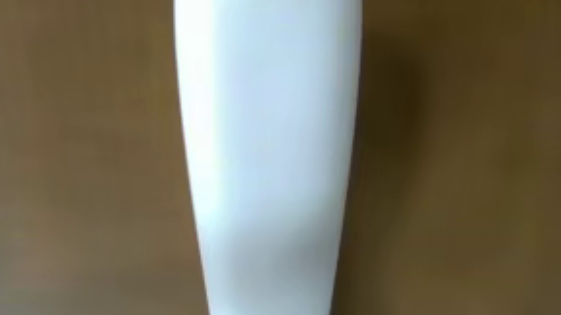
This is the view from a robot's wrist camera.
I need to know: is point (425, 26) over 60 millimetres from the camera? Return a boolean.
True

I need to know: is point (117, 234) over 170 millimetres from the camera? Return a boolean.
False

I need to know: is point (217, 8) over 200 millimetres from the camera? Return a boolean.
False

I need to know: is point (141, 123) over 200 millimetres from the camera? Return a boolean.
False

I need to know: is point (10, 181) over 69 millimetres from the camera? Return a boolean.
True

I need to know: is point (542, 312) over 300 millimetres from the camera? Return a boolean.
False

